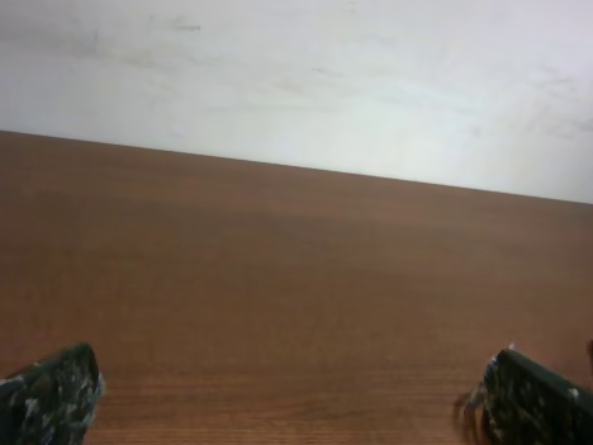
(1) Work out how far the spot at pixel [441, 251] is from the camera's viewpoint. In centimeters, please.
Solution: 49.8 centimeters
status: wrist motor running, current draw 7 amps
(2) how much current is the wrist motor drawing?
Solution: the wrist motor is drawing 7 amps.
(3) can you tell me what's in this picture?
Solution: a plain brown, wood-like surface with a whitish, slightly marked surface above it, and two dark worn gripper fingers at the bottom corners.
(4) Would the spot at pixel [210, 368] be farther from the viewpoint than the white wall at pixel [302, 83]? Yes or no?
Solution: No
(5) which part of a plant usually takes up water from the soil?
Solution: the roots usually take up water from the soil.
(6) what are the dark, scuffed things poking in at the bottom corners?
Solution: they look like the fingers of the gripper holding the camera.
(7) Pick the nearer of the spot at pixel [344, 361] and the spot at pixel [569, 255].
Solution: The spot at pixel [344, 361]
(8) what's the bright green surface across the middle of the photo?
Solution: it's brown, not green
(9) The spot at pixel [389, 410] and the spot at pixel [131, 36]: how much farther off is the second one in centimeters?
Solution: 23.0 centimeters
